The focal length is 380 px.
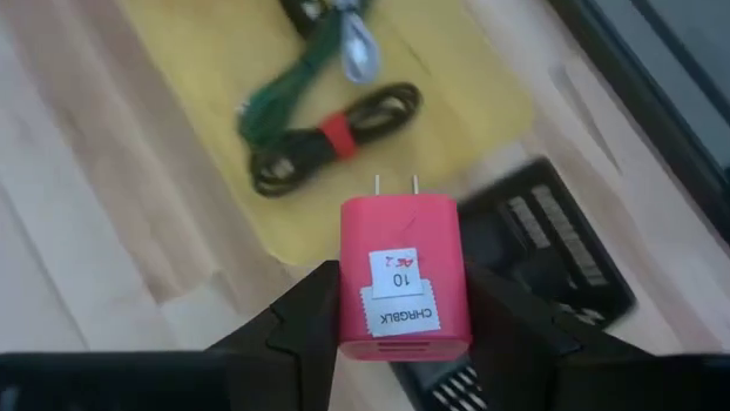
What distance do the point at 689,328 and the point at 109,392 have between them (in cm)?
39.4

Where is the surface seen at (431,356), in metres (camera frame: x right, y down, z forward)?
(0.018, 0.040, 0.100)

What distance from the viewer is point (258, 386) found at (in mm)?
43

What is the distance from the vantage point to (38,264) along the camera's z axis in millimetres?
232

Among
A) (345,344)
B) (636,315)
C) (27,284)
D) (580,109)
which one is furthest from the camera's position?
(580,109)

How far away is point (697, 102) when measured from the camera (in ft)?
1.175

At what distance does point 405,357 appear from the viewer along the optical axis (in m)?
0.099

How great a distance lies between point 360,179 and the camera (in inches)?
11.04

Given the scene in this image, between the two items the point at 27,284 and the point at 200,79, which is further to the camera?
the point at 200,79

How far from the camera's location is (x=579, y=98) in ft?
1.085

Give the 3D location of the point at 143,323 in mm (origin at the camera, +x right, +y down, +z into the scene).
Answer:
(-139, 74, 235)

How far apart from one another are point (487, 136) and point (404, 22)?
0.383 feet

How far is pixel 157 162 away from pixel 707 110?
480 millimetres

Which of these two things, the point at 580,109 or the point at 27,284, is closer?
the point at 27,284

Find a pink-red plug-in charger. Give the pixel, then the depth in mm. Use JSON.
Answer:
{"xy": [403, 273], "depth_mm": 91}

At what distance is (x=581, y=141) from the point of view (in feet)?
1.054

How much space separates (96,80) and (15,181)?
0.084m

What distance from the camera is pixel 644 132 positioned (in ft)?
1.099
